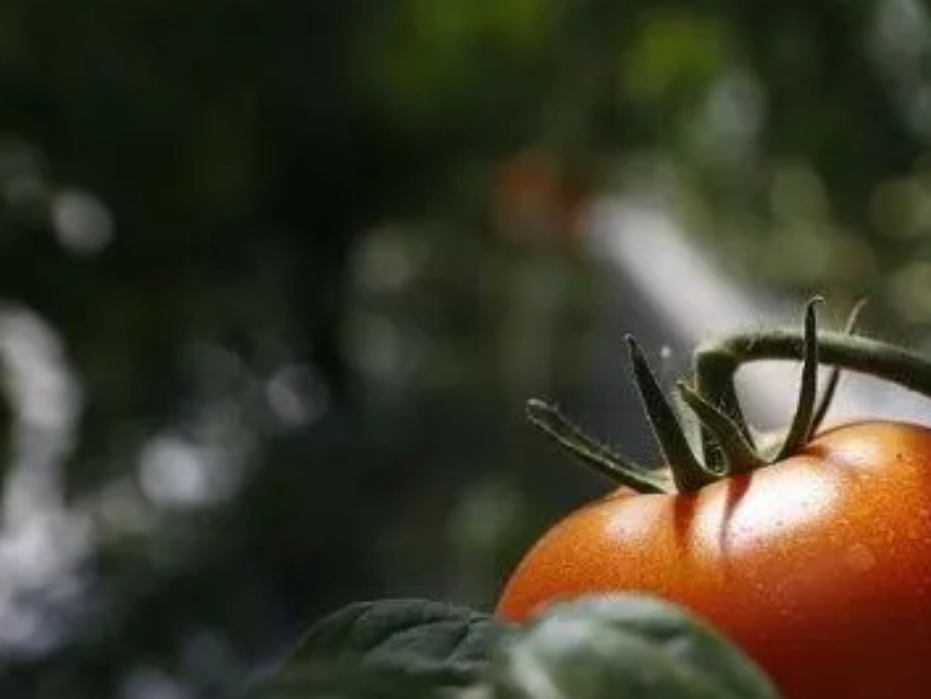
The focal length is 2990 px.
A string stretched from the tomato calyx near <711, 419> to the ripe red tomato near <861, 634> would measure 4.3 cm.
Seen from the camera, the ripe red tomato near <861, 634> lies at a depth of 37.3 cm.
